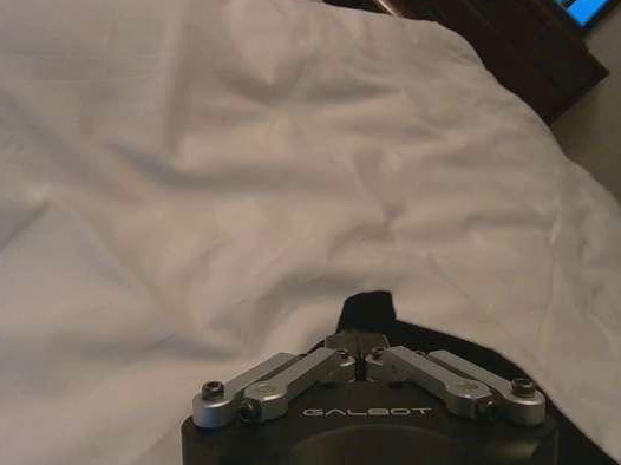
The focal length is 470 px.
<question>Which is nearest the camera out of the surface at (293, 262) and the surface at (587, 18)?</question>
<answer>surface at (293, 262)</answer>
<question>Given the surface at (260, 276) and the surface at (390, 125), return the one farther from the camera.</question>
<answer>surface at (390, 125)</answer>
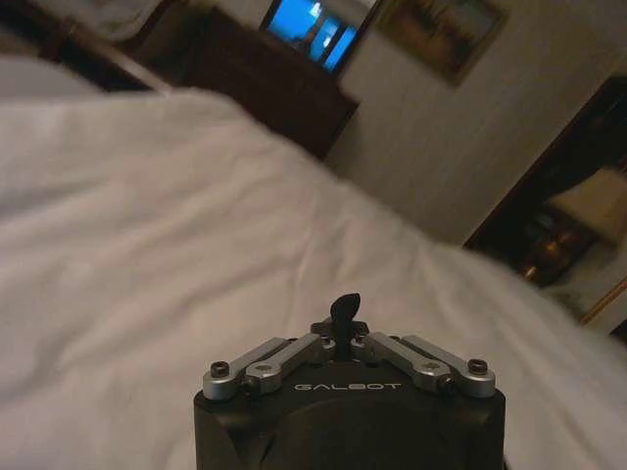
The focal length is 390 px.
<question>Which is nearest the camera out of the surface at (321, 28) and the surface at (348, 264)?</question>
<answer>surface at (348, 264)</answer>
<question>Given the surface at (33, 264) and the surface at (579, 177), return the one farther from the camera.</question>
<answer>surface at (579, 177)</answer>
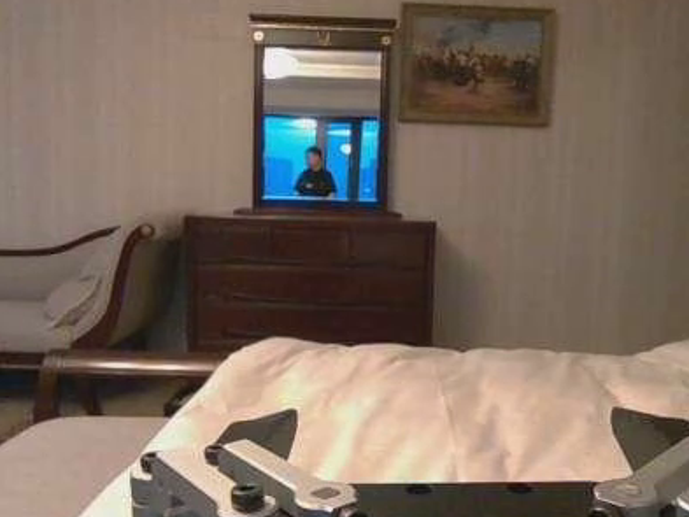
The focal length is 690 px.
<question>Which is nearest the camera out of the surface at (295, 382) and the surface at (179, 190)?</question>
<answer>surface at (295, 382)</answer>
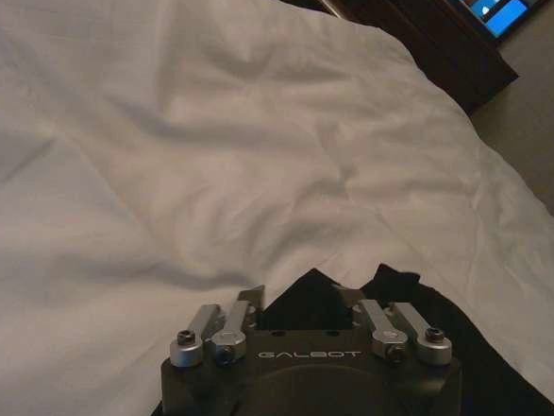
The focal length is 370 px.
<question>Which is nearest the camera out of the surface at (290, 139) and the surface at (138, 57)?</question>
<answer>surface at (138, 57)</answer>
